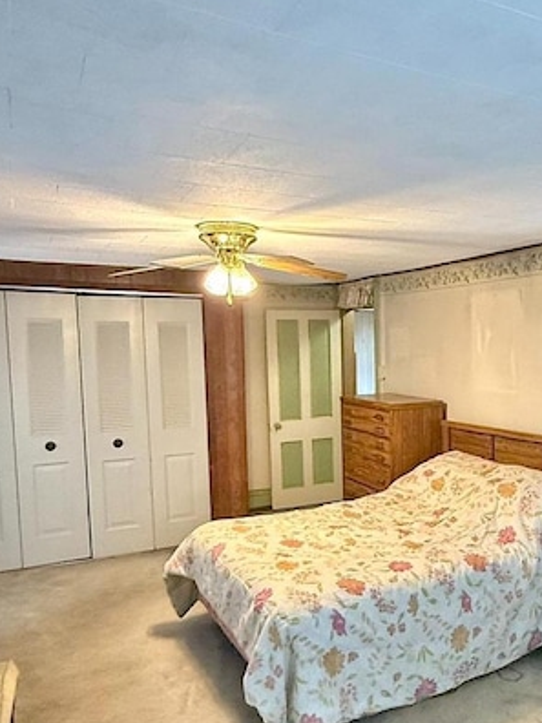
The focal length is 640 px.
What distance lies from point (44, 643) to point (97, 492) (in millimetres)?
1701

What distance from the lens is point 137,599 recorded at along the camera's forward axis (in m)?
4.38

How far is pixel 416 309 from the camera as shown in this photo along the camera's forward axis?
520 centimetres

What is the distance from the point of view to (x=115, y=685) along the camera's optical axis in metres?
3.24

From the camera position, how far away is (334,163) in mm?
2244

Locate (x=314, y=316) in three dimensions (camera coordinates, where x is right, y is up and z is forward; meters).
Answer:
(0.49, 0.42, 6.45)

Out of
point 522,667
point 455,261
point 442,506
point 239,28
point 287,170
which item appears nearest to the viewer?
point 239,28

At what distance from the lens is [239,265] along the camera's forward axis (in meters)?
3.14

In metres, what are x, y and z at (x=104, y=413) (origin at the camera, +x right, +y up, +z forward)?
(-1.24, -0.44, 5.42)

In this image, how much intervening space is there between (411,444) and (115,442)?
238 cm

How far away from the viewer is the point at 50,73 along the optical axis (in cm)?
169

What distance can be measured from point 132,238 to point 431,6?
2850 mm

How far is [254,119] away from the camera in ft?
6.17

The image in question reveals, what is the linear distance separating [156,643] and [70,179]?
8.15ft

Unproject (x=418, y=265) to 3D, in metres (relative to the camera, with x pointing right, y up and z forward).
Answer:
(1.20, 0.74, 5.00)

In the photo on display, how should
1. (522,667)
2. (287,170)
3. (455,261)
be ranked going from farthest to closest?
1. (455,261)
2. (522,667)
3. (287,170)

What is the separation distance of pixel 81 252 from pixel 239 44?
3.34 meters

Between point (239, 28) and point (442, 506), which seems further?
point (442, 506)

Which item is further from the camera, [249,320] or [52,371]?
[249,320]

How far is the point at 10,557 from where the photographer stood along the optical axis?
5.19 metres

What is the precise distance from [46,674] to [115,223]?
2299mm

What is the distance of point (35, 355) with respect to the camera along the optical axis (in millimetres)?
5259

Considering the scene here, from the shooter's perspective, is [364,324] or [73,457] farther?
[364,324]
